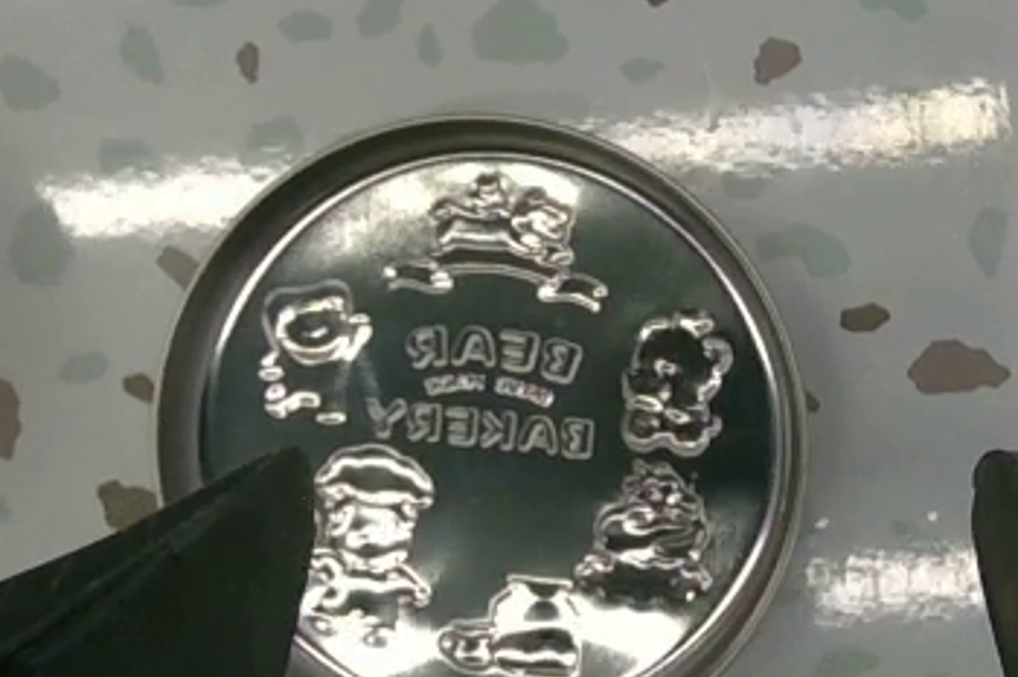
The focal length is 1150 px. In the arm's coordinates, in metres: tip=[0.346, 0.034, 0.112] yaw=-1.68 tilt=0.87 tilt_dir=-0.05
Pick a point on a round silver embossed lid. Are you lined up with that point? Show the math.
Round silver embossed lid: at (484, 448)
Spot straight below the gripper: (678, 421)
Gap right in the image: about -0.044 m
Gap up in the image: about -0.007 m
Image right, in the arm's axes = (cos(yaw), sin(yaw)) = (cos(-1.68), sin(-1.68)) = (-0.109, -0.994)
Image up, in the arm's axes = (-sin(yaw), cos(yaw)) = (0.994, -0.109)
Move = gap right * image right + gap up * image up = -0.044 * (-0.109, -0.994) + (-0.007) * (0.994, -0.109) = (-0.002, 0.044) m
Goal = tip + move = (0.346, 0.034) + (-0.002, 0.044) = (0.344, 0.078) m
Distance to move = sqrt((-0.002)^2 + 0.044^2) = 0.044 m
Lined up (within 0.02 m)? 0.044 >= 0.02, so no
